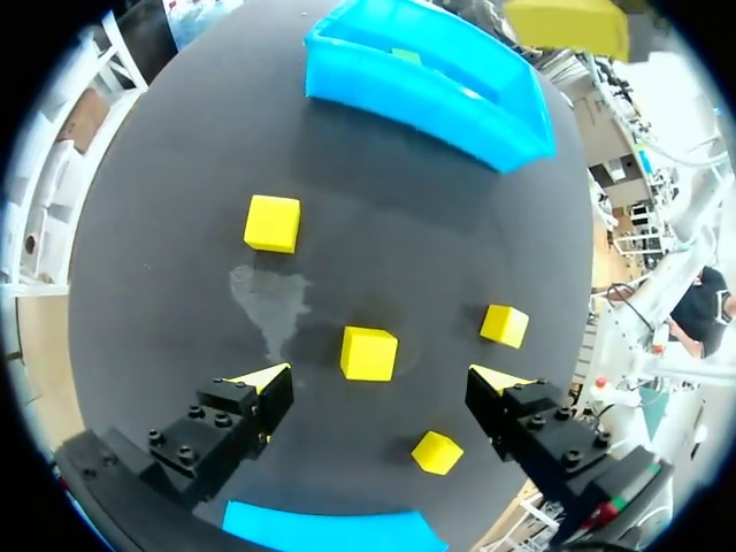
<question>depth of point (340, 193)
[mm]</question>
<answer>Roughly 175 mm.</answer>
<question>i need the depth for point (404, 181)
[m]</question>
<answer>Depth: 0.190 m.</answer>
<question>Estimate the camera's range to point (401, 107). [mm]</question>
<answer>163 mm or so.</answer>
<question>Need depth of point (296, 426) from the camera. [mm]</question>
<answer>I'd say 159 mm.</answer>
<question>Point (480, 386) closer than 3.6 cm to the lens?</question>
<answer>No</answer>
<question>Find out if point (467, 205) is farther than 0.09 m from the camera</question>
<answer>Yes</answer>
